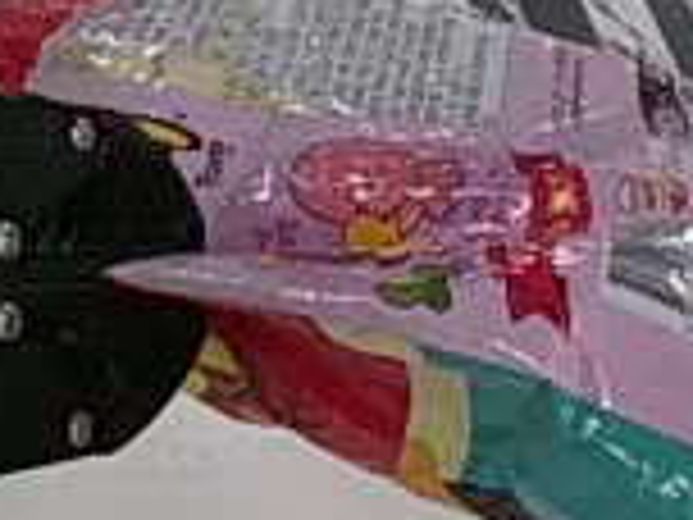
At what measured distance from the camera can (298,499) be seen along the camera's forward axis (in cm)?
43.0

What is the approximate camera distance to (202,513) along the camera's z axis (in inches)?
15.85

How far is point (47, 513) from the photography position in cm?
37.2

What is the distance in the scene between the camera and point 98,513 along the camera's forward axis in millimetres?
381

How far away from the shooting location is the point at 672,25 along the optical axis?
3.146 metres

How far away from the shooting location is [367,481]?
0.455m
